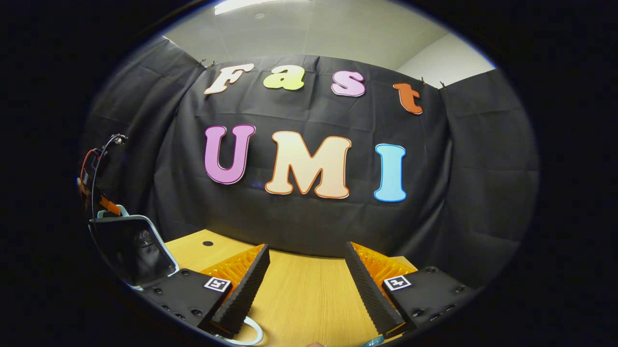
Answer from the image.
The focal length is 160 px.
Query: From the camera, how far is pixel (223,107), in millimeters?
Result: 682 mm
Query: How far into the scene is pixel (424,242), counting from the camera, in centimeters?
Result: 67.9 cm
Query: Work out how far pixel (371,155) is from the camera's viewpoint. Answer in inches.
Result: 27.1 in
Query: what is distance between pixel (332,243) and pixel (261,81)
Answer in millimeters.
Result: 1062 mm
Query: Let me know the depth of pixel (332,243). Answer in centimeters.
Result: 65.3 cm
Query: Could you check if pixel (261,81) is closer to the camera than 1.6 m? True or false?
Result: true
